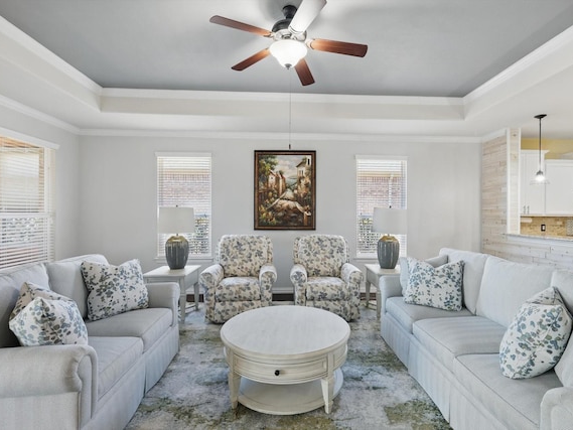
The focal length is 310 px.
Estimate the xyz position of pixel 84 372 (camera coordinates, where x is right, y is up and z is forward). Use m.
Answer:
(-0.96, -0.75, 1.52)

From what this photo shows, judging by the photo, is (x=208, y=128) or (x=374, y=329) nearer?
(x=374, y=329)

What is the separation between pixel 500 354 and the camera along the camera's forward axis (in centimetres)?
161

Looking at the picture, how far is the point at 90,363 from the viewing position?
1.56m

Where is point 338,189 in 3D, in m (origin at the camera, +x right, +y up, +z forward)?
(0.80, 0.38, 4.70)

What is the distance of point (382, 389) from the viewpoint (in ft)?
7.52

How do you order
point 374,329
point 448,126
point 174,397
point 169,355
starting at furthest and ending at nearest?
point 448,126
point 374,329
point 169,355
point 174,397

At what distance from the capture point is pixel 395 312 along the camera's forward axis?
278 centimetres

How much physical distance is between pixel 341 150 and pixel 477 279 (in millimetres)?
2729

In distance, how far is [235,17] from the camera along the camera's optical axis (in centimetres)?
238

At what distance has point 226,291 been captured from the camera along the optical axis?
140 inches

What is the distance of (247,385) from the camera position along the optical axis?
2.28 m

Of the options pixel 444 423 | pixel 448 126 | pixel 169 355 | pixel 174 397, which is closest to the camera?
pixel 444 423

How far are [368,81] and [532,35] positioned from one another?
4.73ft

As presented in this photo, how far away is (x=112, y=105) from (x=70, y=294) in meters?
2.43

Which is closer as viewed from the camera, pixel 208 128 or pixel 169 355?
pixel 169 355

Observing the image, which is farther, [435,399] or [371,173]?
[371,173]

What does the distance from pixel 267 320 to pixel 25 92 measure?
127 inches

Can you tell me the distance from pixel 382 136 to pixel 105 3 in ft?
12.0

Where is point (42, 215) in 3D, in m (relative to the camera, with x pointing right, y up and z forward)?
(-3.02, 0.00, 4.00)

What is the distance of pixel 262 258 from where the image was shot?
13.4 feet

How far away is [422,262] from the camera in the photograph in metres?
2.82

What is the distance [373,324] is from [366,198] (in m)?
1.95
